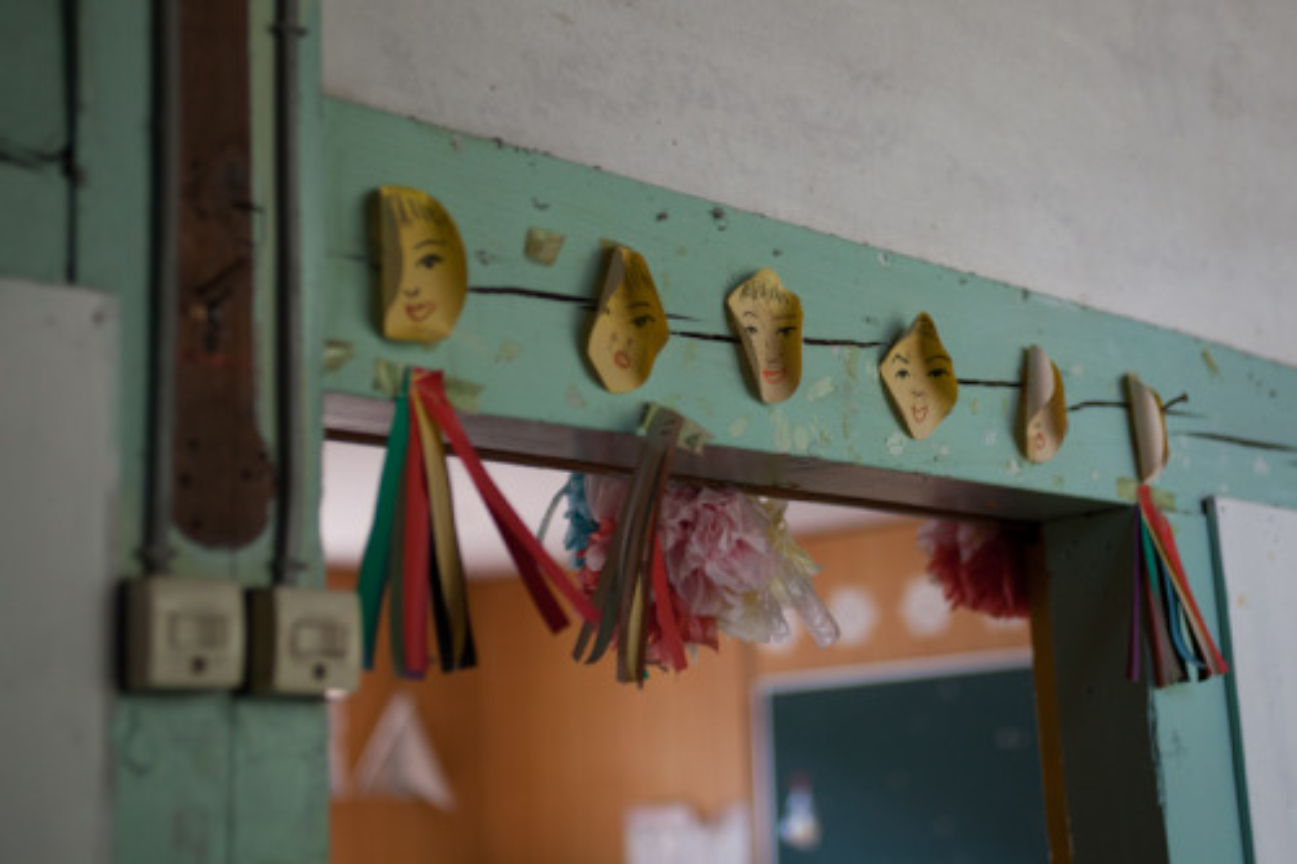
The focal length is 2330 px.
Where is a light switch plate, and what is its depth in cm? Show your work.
Position in the image: (182, 634)
Opposite edges: (125, 626), (242, 642)
Size in the image = √((242 − 125)² + (642 − 626)²) = 118 px
Real size ≈ 7.5 cm
Depth = focal length × real size / size in the image = 2330 × 7.5 / 118 = 148.1 cm
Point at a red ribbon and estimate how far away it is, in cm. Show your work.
Position in the image: (416, 559)
Opposite edges: (413, 413), (416, 675)
Size in the image = √((416 − 413)² + (675 − 413)²) = 262 px
Real size ≈ 18.8 cm
Depth = focal length × real size / size in the image = 2330 × 18.8 / 262 = 167.2 cm
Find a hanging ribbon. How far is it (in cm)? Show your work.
Position in the image: (444, 553)
Opposite edges: (418, 374), (457, 668)
Size in the image = √((457 − 418)² + (668 − 374)²) = 297 px
Real size ≈ 21.5 cm
Depth = focal length × real size / size in the image = 2330 × 21.5 / 297 = 168.7 cm
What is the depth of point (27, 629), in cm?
146.1
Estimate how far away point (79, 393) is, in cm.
150.6
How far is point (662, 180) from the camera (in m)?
1.924
